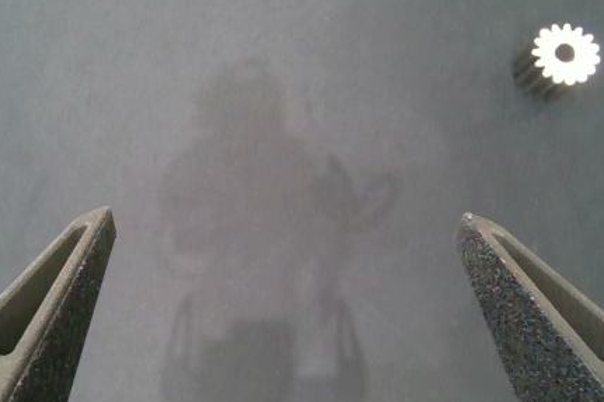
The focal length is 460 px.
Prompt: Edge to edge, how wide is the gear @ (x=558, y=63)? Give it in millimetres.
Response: My estimate is 40 millimetres.

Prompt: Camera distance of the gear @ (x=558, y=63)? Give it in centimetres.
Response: I'd estimate 29.3 centimetres.

